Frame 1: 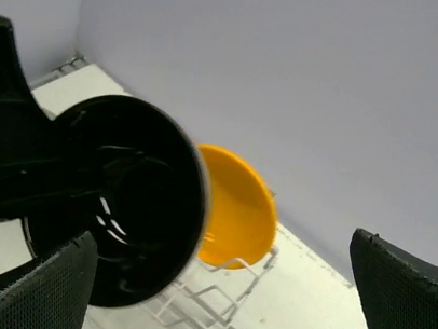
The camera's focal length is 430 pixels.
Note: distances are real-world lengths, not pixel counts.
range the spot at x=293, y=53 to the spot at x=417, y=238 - 349mm
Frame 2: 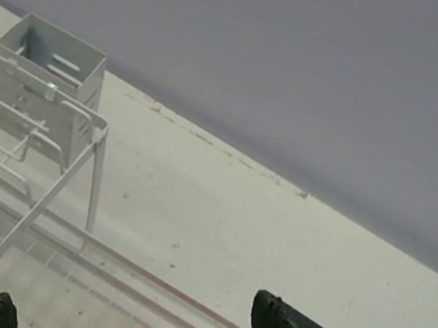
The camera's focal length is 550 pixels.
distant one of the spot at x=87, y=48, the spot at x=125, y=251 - the spot at x=125, y=251
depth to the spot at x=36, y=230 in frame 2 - 623mm
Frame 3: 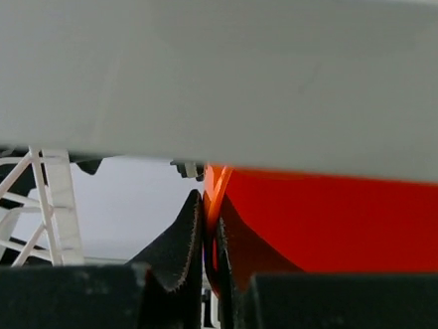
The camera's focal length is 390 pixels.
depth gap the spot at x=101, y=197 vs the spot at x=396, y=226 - 599mm
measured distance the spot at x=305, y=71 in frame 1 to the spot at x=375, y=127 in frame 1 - 132mm
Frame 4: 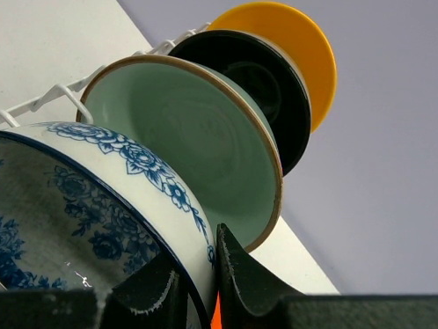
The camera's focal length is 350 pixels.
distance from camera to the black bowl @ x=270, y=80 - 235mm
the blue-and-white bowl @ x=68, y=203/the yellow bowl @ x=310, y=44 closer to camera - the blue-and-white bowl
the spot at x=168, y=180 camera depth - 122mm
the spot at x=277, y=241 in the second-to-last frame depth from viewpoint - 162mm
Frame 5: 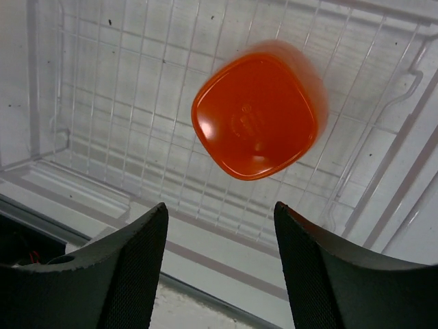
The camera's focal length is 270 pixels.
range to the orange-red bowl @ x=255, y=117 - 188mm
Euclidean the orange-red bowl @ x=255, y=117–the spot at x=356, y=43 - 153mm
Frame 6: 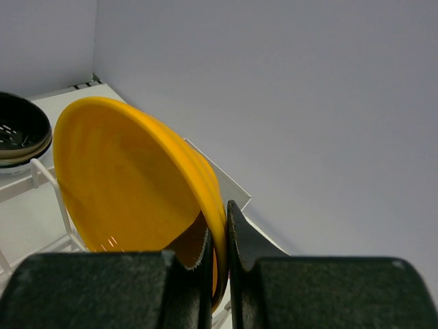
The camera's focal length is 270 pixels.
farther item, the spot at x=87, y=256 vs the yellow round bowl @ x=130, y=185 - the yellow round bowl @ x=130, y=185
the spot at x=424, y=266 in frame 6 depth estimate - 398mm
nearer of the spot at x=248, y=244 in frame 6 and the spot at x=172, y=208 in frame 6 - the spot at x=248, y=244 in frame 6
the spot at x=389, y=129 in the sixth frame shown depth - 347mm
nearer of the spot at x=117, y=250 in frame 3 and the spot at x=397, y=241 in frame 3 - the spot at x=397, y=241 in frame 3
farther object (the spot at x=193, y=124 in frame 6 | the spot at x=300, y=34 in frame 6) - the spot at x=193, y=124 in frame 6
